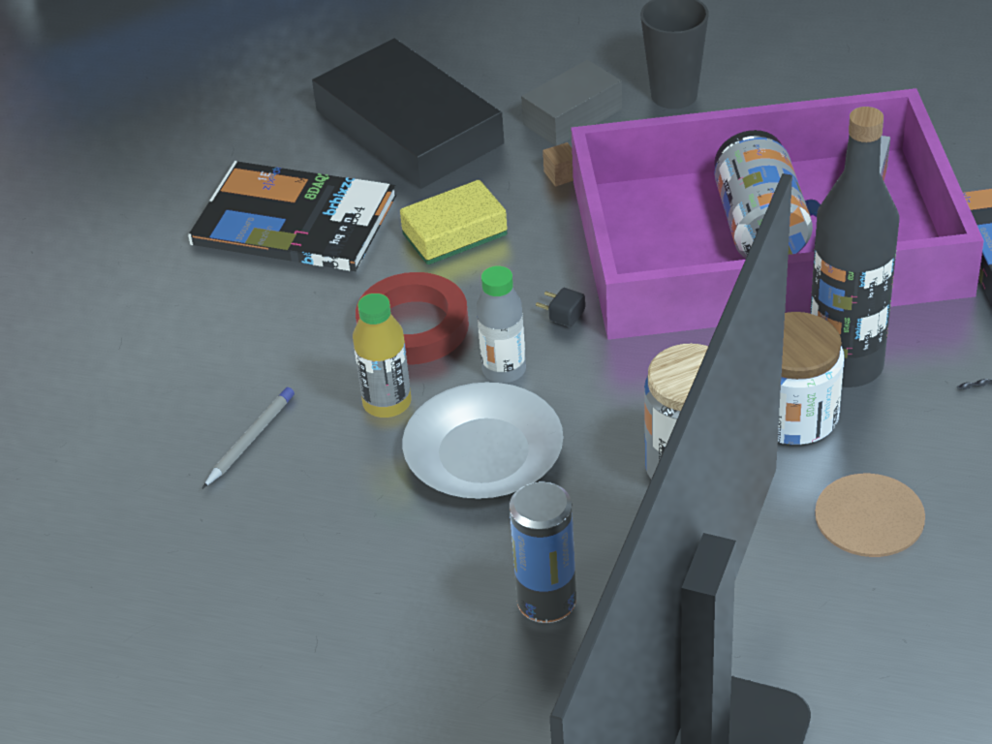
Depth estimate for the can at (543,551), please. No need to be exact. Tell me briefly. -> The depth of the can at (543,551) is 1.7 metres.
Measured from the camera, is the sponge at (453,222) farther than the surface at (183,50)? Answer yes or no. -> no
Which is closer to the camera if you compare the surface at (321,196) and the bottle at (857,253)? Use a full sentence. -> Of the bottle at (857,253) and the surface at (321,196), the one nearer the lens is the bottle at (857,253).
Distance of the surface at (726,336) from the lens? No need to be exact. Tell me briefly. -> The camera depth at the surface at (726,336) is 1.4 metres.
